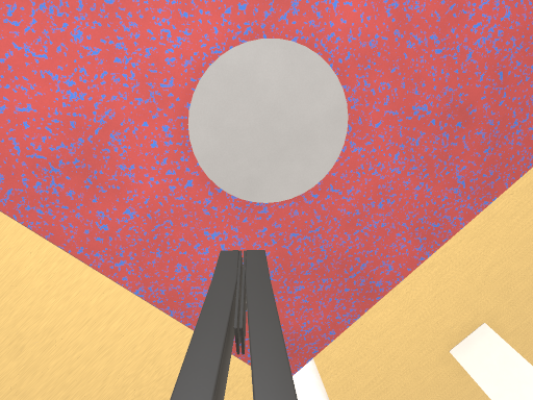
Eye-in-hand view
* **the coaster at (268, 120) horizontal offset from tool tip (mm):** right: 13
* **measured fingertip distance to the point at (166, 18) (mm):** 135
* **the point at (395, 270) lateral side relative to the gripper:** right
* **lateral gap from the gripper to the point at (377, 203) (mm):** right: 92
